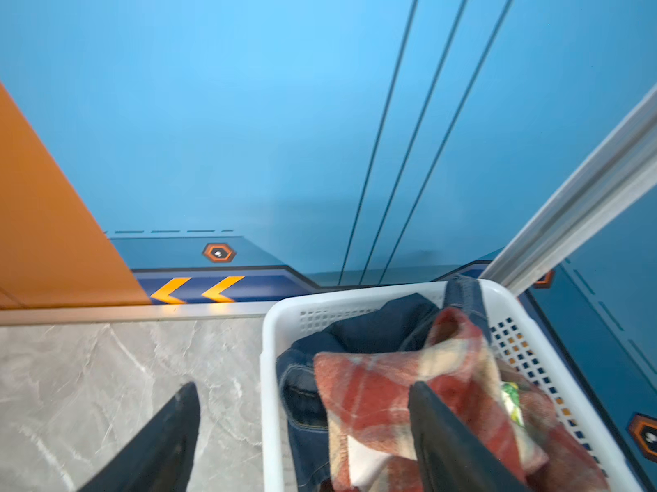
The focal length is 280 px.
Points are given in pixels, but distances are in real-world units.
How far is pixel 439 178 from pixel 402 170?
0.165ft

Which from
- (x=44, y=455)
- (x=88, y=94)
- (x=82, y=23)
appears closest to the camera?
(x=82, y=23)

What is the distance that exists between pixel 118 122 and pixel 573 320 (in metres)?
0.575

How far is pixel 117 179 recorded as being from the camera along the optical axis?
0.893ft

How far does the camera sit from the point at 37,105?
0.209 m

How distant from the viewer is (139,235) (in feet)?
1.100

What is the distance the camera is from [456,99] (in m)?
0.266

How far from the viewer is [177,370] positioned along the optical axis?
0.384 m

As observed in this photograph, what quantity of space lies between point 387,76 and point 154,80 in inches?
7.70

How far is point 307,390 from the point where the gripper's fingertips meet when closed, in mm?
215

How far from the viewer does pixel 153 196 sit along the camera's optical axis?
0.966 ft

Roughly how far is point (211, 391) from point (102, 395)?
5.67 inches

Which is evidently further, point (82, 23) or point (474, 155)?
point (474, 155)

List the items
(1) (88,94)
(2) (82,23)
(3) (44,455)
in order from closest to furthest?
(2) (82,23) < (1) (88,94) < (3) (44,455)

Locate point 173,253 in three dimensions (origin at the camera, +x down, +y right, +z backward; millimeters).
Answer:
(10, -219, -371)

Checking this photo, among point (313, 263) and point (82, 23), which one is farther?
point (313, 263)

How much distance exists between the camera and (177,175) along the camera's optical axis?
28.0cm

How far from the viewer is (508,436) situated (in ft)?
0.797

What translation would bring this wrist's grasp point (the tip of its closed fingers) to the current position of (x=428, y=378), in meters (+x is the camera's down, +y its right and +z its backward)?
(0.054, 0.090, -0.143)

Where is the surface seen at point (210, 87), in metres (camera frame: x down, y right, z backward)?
(-0.126, -0.100, -0.223)

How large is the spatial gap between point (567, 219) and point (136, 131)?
504 mm

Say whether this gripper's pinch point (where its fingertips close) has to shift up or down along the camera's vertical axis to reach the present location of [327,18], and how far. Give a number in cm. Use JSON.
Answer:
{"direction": "up", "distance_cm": 20.6}

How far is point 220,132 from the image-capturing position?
25.3cm

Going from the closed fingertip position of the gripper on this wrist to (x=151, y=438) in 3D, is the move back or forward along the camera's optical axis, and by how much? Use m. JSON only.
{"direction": "back", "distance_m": 0.028}

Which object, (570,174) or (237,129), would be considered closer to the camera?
(237,129)

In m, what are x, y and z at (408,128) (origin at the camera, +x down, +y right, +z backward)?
(-0.110, 0.078, -0.281)

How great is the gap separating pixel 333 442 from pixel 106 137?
1.147 ft
